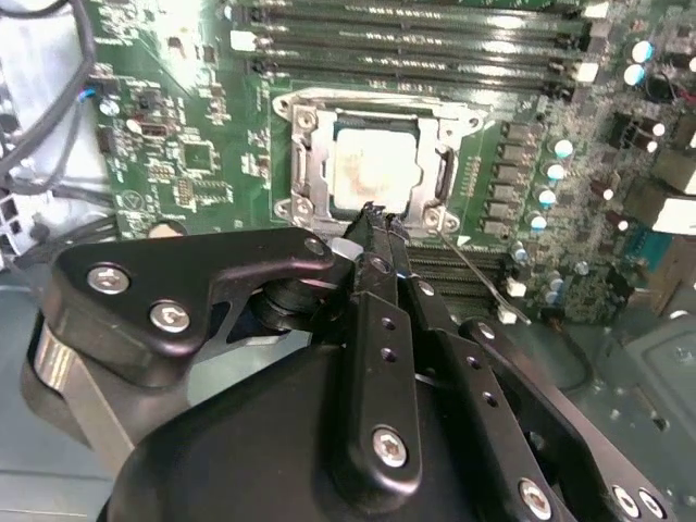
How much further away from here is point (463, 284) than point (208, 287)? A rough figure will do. 18 cm
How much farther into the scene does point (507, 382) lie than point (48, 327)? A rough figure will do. 4 cm
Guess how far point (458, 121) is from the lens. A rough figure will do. 21 cm
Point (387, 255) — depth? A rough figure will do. 13 cm
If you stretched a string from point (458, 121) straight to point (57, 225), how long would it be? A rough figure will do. 25 cm
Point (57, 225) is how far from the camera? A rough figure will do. 27 cm
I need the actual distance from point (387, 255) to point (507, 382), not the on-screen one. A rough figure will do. 5 cm
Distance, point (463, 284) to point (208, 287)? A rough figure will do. 20 cm
